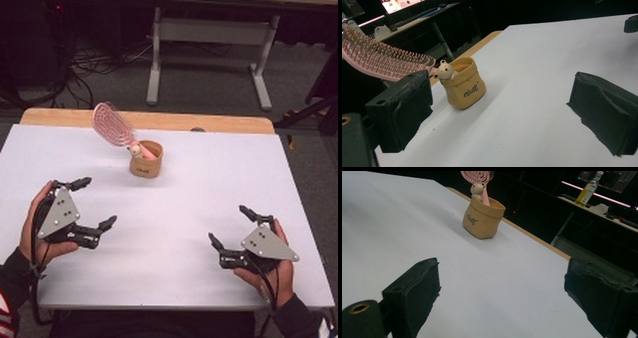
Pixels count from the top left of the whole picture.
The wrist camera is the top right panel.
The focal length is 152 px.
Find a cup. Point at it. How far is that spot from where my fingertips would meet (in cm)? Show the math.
Where the fingertips would meet: pixel (503, 85), depth ≈ 11.2 cm
Cup: pixel (465, 83), depth ≈ 28.1 cm
Forward = object depth − fingertip depth = 28.1 − 11.2 = 16.9 cm
Right of the fingertips ≈ -5.6 cm
Down from the fingertips ≈ -0.1 cm
Distance = √(forward² + right² + down²) = √(16.9² + (-5.6)² + (-0.1)²) = 17.8 cm
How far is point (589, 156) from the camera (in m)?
0.176
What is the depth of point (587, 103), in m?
0.079
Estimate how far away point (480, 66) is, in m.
0.435
